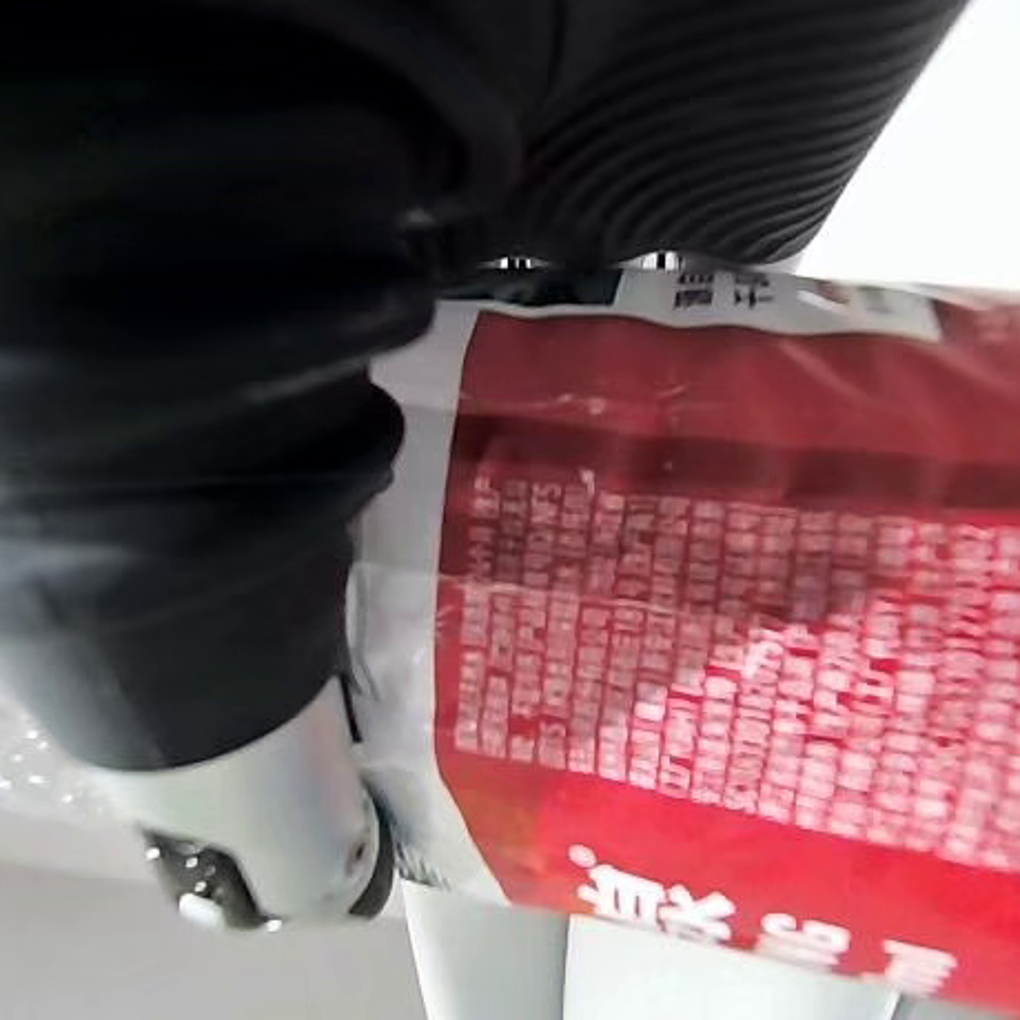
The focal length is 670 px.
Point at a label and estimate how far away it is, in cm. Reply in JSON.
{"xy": [837, 630], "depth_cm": 6.9}
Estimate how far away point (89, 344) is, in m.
0.04
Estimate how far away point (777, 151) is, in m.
0.06
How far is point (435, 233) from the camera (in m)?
0.06
